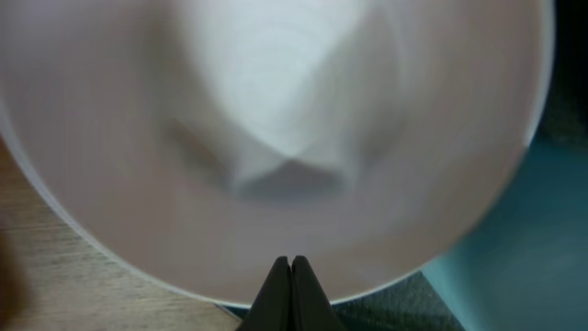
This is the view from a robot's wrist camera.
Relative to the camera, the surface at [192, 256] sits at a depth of 10.8 cm.
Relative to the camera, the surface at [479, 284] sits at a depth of 14.0 cm.
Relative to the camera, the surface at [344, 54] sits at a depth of 11.5 cm.
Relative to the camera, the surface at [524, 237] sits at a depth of 13.2 cm.
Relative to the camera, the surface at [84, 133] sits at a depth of 9.6 cm.
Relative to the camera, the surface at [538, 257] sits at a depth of 13.5 cm.
